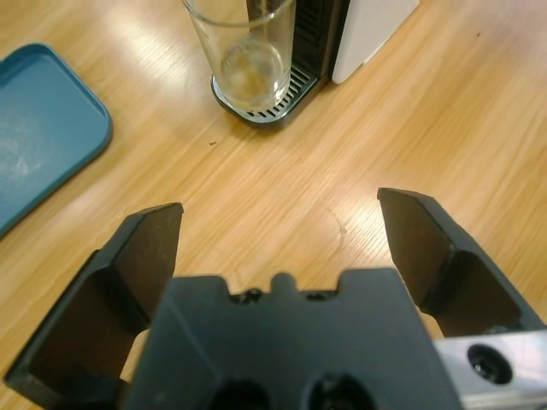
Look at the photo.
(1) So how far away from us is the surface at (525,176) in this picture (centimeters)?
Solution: About 24.0 centimeters.
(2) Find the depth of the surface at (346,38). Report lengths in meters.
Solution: About 0.202 meters.
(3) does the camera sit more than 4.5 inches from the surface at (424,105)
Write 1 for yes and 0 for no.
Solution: 1
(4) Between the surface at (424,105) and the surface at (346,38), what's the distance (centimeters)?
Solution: About 11.2 centimeters.
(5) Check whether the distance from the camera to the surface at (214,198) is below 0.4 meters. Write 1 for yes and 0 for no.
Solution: 1
